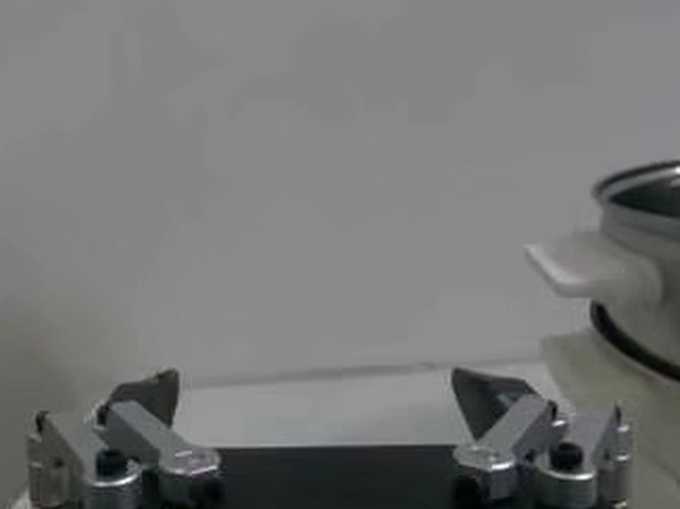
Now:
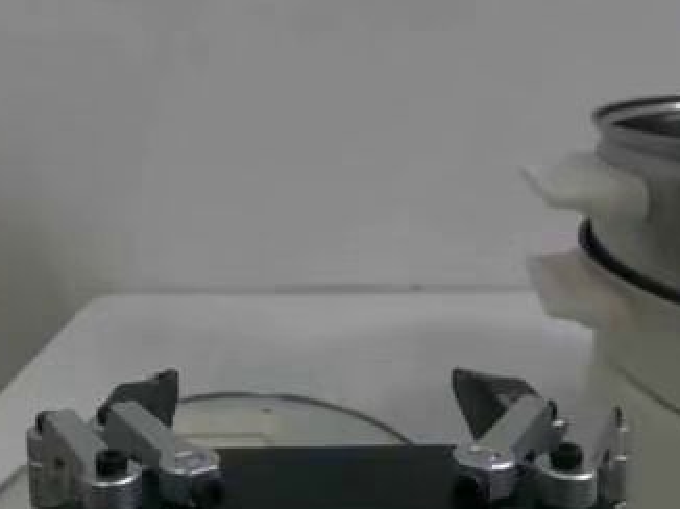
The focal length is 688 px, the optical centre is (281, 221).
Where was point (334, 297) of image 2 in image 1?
[345, 379]
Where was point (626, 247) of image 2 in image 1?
[643, 329]
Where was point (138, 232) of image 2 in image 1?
[141, 326]
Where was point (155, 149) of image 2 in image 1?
[153, 241]
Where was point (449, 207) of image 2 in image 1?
[454, 279]
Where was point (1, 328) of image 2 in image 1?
[5, 433]
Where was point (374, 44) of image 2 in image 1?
[365, 123]
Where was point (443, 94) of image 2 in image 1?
[438, 167]
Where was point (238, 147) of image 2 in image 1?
[237, 233]
